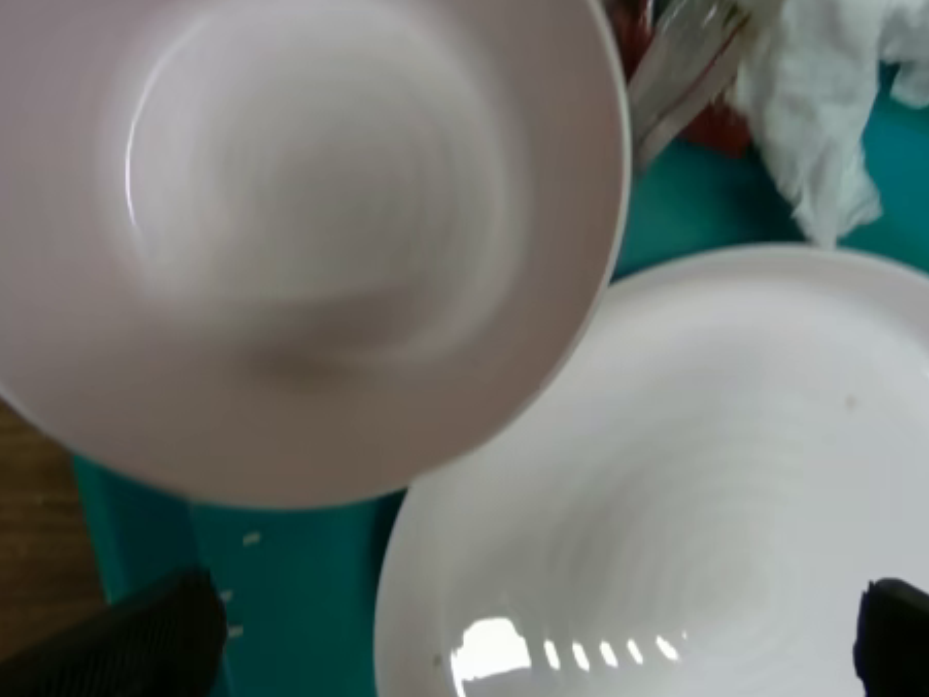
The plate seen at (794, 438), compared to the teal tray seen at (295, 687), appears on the right side in the image.
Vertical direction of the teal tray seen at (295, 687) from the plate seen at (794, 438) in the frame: down
